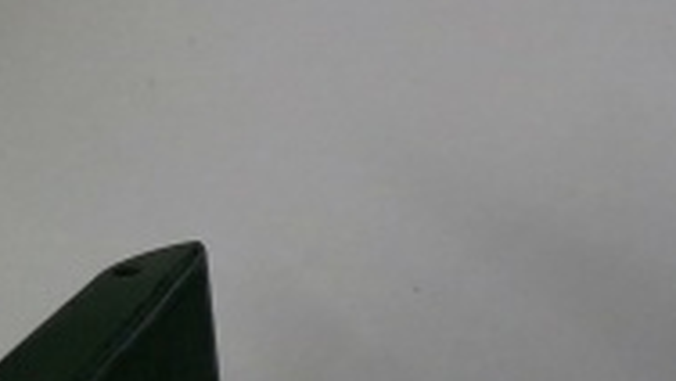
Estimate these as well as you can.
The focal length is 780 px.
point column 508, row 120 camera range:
149 mm
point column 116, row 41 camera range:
188 mm
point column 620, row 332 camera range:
119 mm
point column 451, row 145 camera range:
149 mm
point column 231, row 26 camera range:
182 mm
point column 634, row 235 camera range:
128 mm
